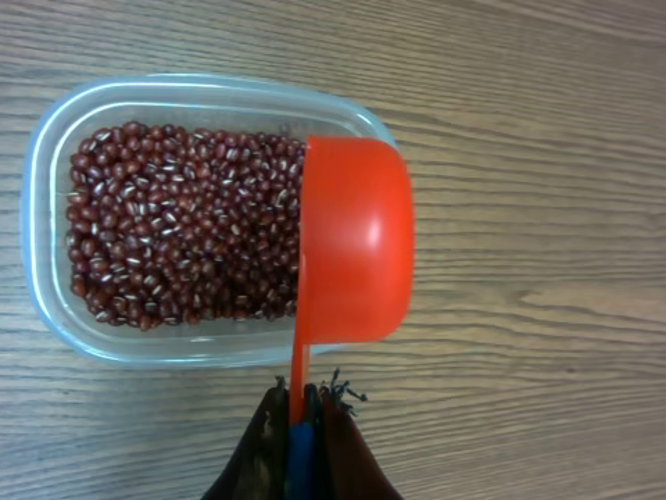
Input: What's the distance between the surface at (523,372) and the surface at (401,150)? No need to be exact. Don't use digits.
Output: seven inches
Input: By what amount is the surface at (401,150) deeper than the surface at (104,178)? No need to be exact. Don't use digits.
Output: four inches
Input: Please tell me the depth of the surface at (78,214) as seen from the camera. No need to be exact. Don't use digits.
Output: seven inches
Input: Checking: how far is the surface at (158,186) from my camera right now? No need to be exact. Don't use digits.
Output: eight inches
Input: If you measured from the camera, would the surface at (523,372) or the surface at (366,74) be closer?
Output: the surface at (366,74)
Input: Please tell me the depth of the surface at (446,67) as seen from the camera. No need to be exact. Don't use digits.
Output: twelve inches
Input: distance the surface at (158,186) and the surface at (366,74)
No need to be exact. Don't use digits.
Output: six inches
